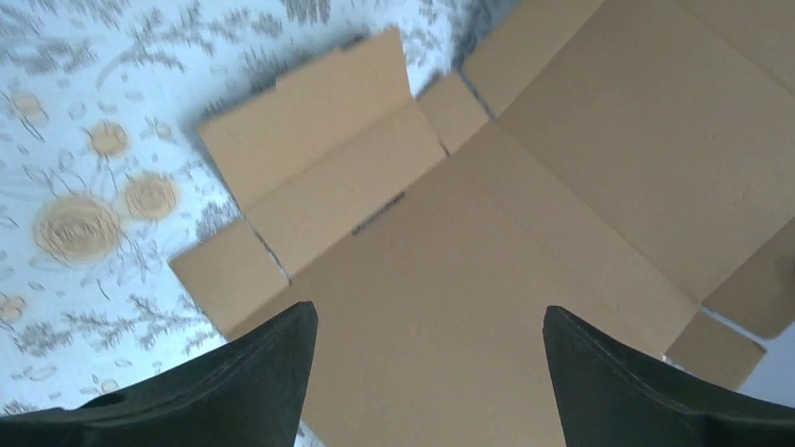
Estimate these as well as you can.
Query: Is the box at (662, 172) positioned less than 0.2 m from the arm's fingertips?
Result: No.
